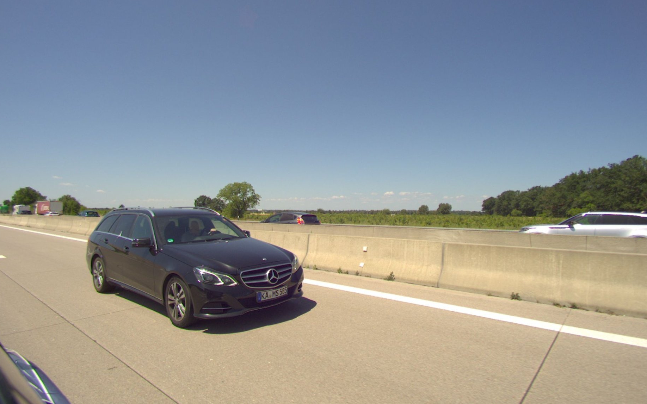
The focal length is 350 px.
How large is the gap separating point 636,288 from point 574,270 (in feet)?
2.32

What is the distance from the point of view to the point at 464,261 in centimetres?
635

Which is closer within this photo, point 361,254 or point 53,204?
point 361,254

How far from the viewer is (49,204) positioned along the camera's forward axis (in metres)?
77.0

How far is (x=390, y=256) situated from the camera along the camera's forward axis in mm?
7360

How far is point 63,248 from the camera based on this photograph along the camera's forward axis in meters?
13.9

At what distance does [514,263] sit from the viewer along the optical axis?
19.2 feet

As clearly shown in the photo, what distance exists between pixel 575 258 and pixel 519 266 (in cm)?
77

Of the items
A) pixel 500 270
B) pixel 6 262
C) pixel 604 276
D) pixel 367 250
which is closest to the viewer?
pixel 604 276

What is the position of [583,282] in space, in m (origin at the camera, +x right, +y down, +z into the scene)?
(3.86, 1.16, 5.30)

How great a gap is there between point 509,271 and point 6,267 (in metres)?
11.7

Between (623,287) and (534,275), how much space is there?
1066 millimetres

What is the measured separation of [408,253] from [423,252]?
12.2 inches

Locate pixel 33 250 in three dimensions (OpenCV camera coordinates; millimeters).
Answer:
(-10953, 1772, 13062)

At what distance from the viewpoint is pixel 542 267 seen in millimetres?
5633

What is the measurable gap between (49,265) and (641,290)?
1257cm

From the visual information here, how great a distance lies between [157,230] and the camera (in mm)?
8063

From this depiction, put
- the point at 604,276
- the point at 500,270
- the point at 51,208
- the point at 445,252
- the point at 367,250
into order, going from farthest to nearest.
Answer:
the point at 51,208 → the point at 367,250 → the point at 445,252 → the point at 500,270 → the point at 604,276

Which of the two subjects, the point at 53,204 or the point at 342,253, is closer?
the point at 342,253

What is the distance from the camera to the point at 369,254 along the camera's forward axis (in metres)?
7.74

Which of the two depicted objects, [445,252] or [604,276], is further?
[445,252]

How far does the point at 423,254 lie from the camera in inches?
272

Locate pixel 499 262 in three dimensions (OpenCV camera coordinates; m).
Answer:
(3.00, 1.01, 6.03)
